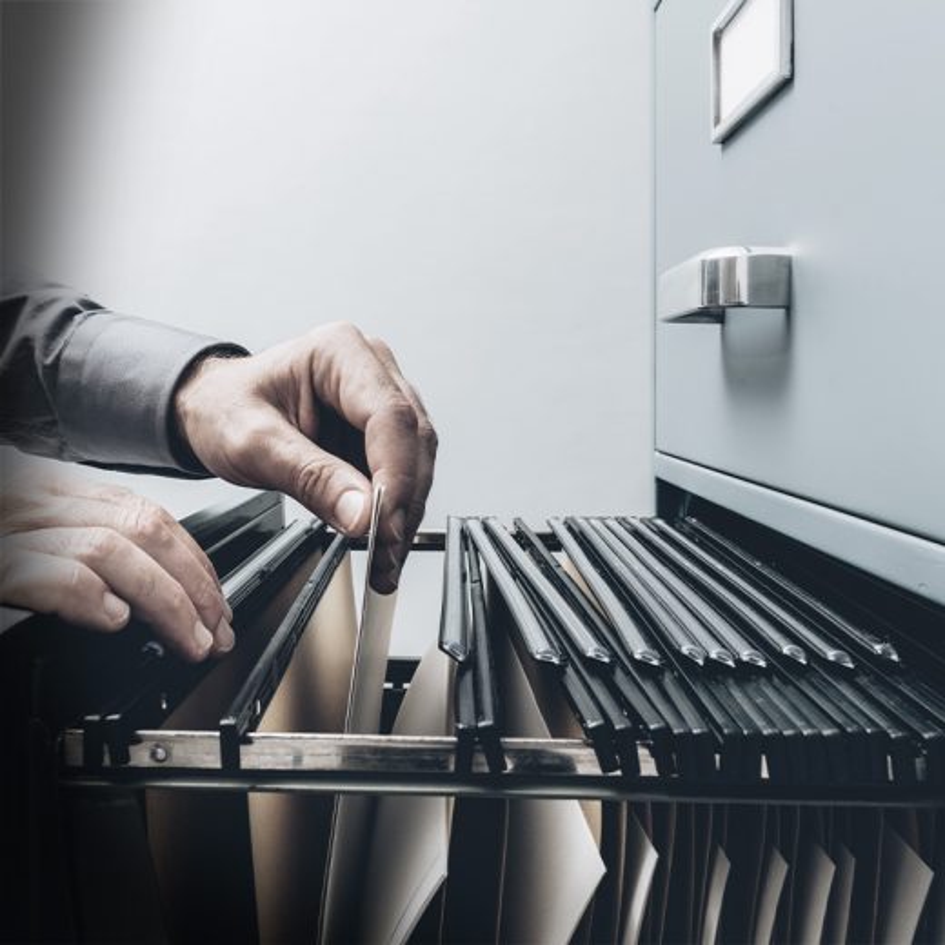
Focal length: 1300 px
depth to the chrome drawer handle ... 628 mm.
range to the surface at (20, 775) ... 471 mm.
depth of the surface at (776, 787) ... 468 mm.
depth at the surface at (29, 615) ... 498 mm.
